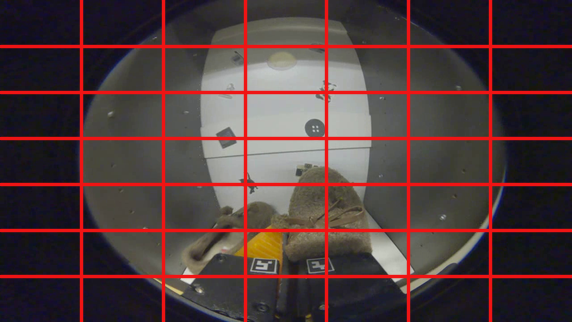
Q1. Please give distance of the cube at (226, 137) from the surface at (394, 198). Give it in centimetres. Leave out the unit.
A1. 33.8

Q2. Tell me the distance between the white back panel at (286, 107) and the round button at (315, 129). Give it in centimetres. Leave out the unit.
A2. 7.2

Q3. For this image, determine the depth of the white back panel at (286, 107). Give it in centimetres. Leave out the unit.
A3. 25.3

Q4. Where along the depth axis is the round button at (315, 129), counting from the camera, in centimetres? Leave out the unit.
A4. 26.3

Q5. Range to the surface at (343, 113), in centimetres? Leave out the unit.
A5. 25.6

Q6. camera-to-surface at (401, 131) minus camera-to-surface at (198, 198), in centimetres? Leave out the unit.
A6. -6.8

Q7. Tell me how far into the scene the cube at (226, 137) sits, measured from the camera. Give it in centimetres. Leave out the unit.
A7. 26.6

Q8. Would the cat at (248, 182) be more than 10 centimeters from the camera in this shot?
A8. Yep

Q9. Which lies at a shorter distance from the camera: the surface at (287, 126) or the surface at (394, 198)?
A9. surface at (394, 198)

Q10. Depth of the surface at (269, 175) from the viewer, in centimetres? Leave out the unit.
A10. 29.0

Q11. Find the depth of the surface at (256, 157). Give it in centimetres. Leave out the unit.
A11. 27.9

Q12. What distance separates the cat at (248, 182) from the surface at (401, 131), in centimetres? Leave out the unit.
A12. 30.7

